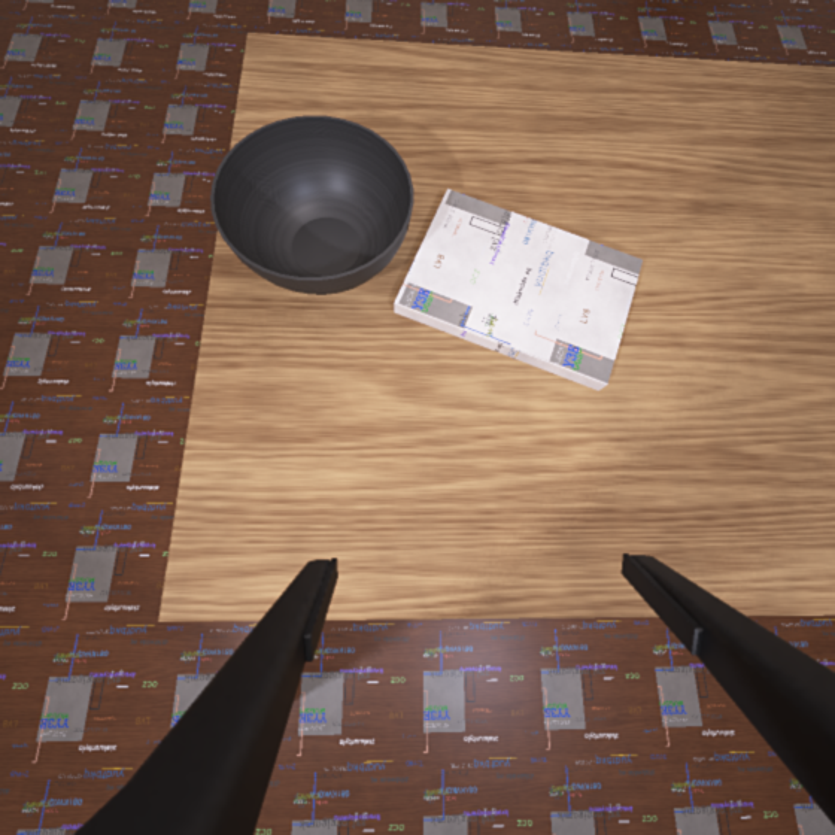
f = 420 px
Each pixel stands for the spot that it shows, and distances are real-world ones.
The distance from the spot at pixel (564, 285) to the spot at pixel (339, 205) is 260 mm.
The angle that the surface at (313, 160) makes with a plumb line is 28 deg.
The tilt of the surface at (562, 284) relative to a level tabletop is 0 deg.
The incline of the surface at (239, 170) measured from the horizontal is 77 deg.
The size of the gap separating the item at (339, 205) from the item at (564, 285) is 24 mm.
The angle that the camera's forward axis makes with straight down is 16 deg.
